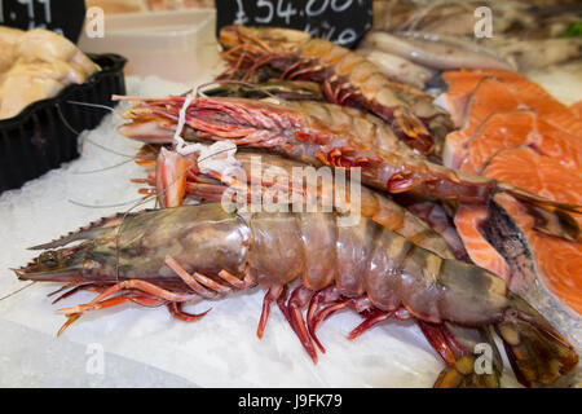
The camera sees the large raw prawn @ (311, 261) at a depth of 302 mm.
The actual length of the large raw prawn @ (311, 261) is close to 250 mm.
